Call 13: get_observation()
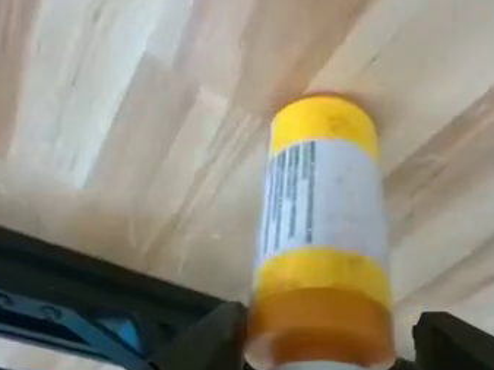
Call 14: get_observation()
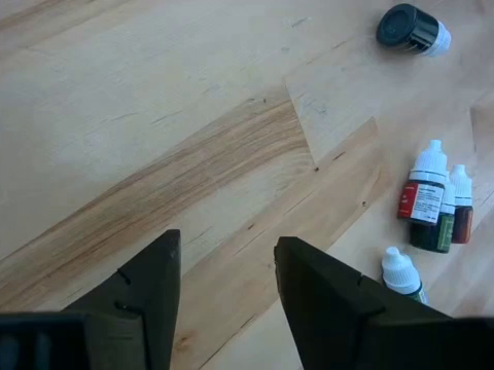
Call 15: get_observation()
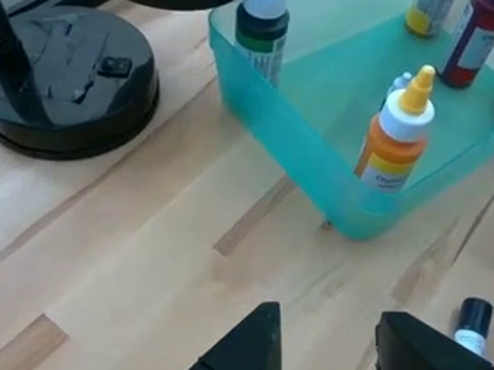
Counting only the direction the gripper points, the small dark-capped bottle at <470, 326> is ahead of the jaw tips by 15.6 cm.
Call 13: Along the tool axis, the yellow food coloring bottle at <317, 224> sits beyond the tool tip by 0.8 cm.
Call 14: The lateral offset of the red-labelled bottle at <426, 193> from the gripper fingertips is 11.2 cm right.
